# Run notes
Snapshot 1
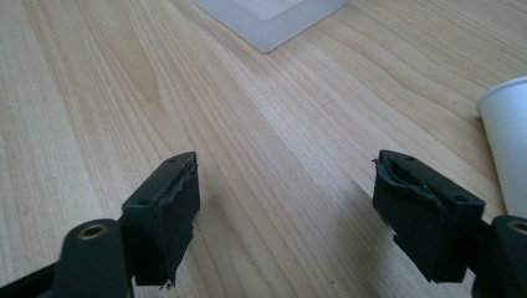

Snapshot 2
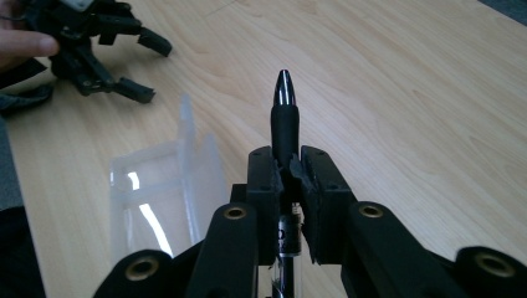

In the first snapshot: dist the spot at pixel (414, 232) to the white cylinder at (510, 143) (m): 0.065
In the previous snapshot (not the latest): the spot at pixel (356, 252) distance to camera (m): 0.095
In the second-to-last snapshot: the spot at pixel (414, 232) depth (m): 0.070
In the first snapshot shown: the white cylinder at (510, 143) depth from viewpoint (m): 0.100
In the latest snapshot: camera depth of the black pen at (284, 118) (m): 0.106
